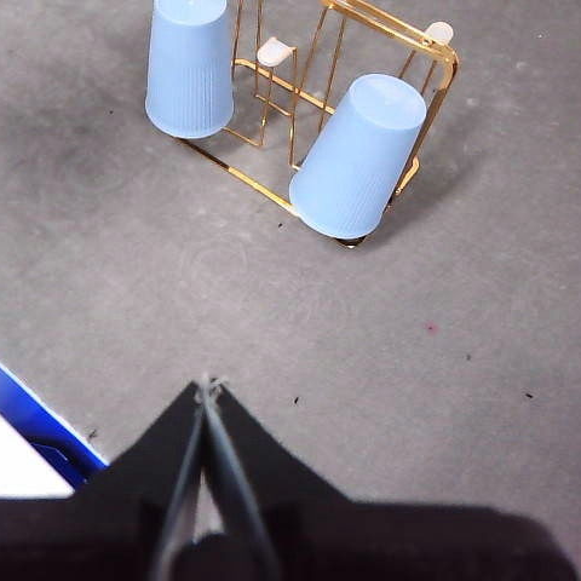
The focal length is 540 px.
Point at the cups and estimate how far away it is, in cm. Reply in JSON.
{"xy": [190, 65], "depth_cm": 43.0}
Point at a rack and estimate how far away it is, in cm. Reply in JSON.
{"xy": [384, 26], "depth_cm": 37.0}
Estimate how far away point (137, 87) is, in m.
0.57
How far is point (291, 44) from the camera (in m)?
0.60
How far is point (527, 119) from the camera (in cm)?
55.9
